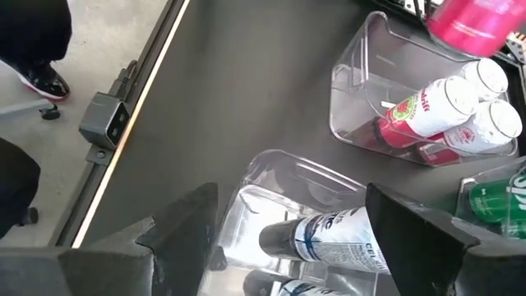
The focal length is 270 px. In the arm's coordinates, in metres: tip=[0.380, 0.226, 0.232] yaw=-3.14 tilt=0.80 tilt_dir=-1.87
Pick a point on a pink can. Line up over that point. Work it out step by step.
Pink can: pixel (470, 24)
Where the gripper would land: (216, 236)
Gap right in the picture: about 0.172 m
Gap up in the picture: about 0.158 m
Picture right, in the arm's axes = (cos(yaw), sin(yaw)) = (cos(-3.14), sin(-3.14)) = (-1.000, -0.002)
Picture up, in the arm's axes = (-sin(yaw), cos(yaw)) = (0.002, -1.000)
Move = gap right * picture right + gap up * picture up = 0.172 * (-1.000, -0.002) + 0.158 * (0.002, -1.000) = (-0.172, -0.158) m
Goal = tip + move = (0.380, 0.226) + (-0.172, -0.158) = (0.208, 0.068) m
Length of the move = sqrt((-0.172)^2 + (-0.158)^2) = 0.234 m
Lined up already (within 0.02 m)? 0.234 >= 0.02, so no
